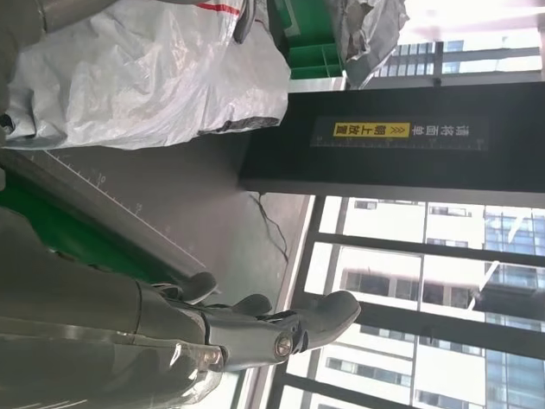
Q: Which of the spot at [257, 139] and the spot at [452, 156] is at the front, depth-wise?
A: the spot at [452, 156]
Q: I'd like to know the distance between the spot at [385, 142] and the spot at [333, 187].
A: 8.2 cm
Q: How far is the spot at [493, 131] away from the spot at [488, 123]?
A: 1.3 cm
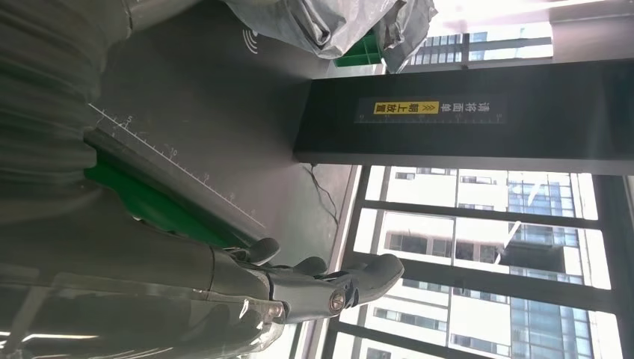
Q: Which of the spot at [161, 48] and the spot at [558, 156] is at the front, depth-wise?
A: the spot at [161, 48]
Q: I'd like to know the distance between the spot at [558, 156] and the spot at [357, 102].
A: 26.9 cm
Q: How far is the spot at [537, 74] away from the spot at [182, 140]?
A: 44.4 cm
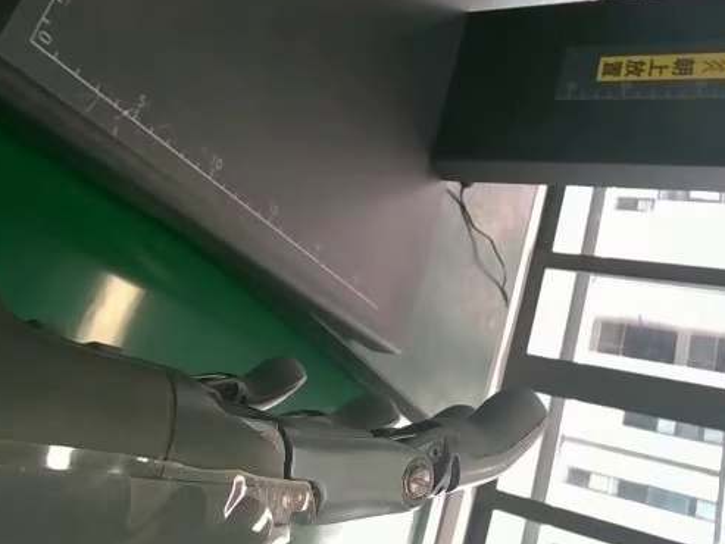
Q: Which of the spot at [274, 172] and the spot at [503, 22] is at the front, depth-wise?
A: the spot at [274, 172]
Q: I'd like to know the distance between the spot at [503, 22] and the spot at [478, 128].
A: 9.8 cm
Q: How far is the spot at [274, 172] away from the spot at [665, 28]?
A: 30.8 cm
